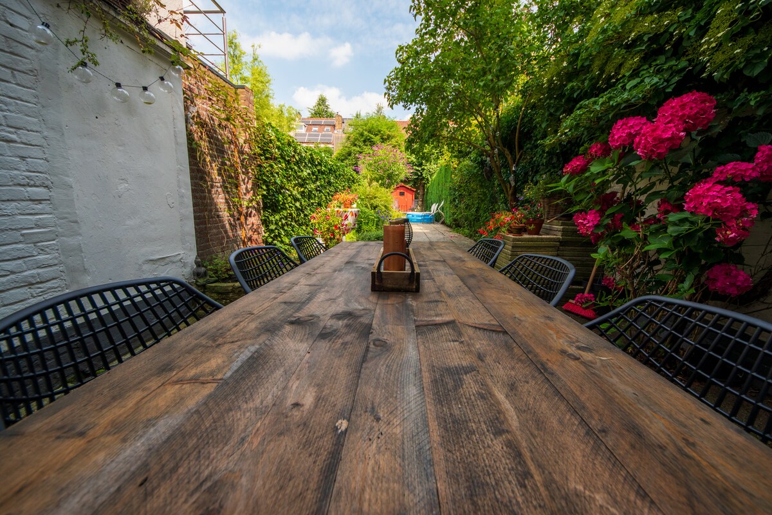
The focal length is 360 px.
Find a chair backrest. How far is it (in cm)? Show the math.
Location: (541, 275)
Opposite edges: (504, 266), (570, 282)
Size in the image = √((570 - 504)² + (282 - 266)²) = 68 px
Physical size ≈ 35.7 cm
Distance from the camera = focal length · physical size / size in the image = 360 · 35.7 / 68 = 189.0 cm
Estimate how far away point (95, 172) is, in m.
2.345
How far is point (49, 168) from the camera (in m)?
2.079
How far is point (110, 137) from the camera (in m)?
2.445
